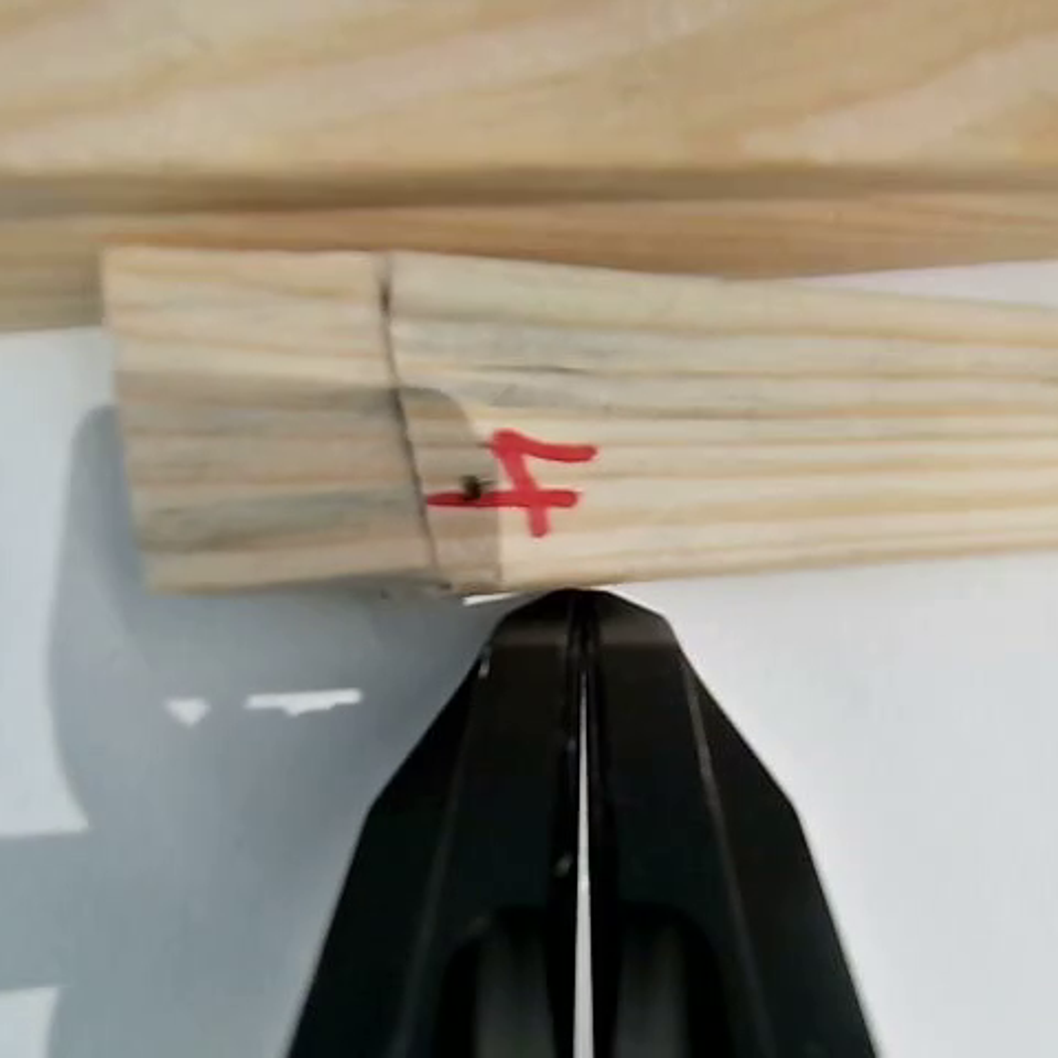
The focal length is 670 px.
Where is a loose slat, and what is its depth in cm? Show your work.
Position in the image: (761, 419)
Edges: (690, 573), (693, 278)
Size in the image = √((693 - 690)² + (573 - 278)²) = 295 px
True size ≈ 3.9 cm
Distance from the camera = focal length · true size / size in the image = 670 · 3.9 / 295 = 8.9 cm
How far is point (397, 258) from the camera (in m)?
0.078
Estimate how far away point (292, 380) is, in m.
0.076
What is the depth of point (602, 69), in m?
0.077
